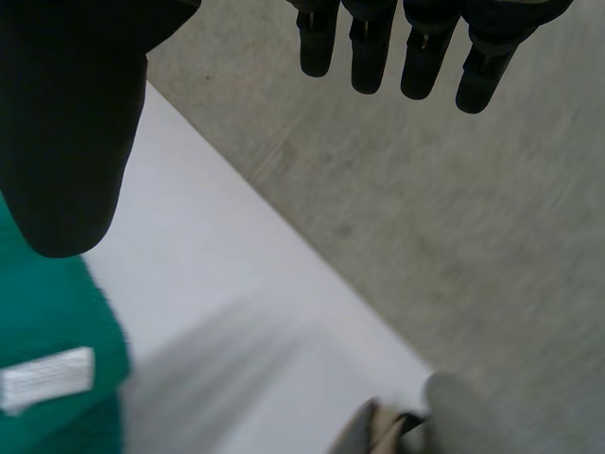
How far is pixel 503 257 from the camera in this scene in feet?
1.953

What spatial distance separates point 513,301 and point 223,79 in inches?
26.31

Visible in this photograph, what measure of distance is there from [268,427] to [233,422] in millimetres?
35

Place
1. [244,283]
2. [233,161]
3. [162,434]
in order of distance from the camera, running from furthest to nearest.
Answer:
[233,161]
[244,283]
[162,434]

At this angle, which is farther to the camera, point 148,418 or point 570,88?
point 570,88

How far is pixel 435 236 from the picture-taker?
63.5 centimetres

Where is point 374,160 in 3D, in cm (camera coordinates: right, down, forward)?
(13.3, -11.2, 65.8)

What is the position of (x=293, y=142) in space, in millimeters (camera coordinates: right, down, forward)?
(-11, -156, 714)

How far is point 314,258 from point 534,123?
411 millimetres

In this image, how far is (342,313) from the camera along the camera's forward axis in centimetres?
61.0

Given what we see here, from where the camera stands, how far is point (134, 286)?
1.311 ft

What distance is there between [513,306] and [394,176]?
0.288 m

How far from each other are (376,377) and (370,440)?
14.5cm

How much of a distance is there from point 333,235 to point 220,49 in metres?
0.434

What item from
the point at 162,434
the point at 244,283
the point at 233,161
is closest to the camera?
the point at 162,434

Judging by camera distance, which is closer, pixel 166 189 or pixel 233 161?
pixel 166 189

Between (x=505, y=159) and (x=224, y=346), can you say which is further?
(x=505, y=159)

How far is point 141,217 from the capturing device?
46.9cm

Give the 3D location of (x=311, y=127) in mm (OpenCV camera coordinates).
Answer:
(23, -180, 694)

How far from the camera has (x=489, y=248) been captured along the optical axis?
1.975 feet

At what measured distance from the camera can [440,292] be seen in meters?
0.646

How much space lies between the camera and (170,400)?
0.346 meters

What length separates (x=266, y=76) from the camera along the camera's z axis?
2.338ft
